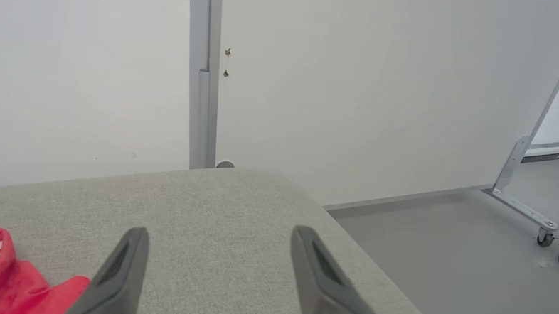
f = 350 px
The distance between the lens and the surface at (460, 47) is 85.6 cm.
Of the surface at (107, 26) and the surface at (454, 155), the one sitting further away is the surface at (454, 155).
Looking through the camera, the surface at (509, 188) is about 127.0 cm away.
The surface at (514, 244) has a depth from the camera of 102.7 cm.
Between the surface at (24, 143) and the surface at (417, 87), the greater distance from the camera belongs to the surface at (417, 87).
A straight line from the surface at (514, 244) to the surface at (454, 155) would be 28.2 cm long.
